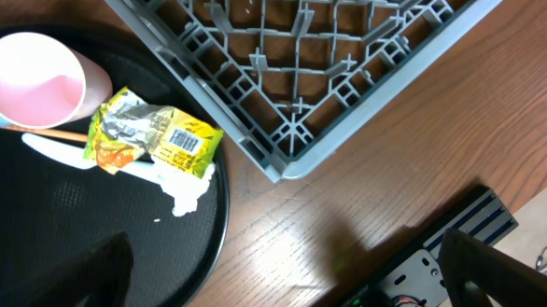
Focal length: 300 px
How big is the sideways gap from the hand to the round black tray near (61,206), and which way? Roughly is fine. Looks like 255 mm left.
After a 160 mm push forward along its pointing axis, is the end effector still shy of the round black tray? Yes
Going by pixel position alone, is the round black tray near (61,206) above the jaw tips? Yes.
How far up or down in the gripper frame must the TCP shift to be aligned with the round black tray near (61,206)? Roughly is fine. Move the gripper 133 mm down.
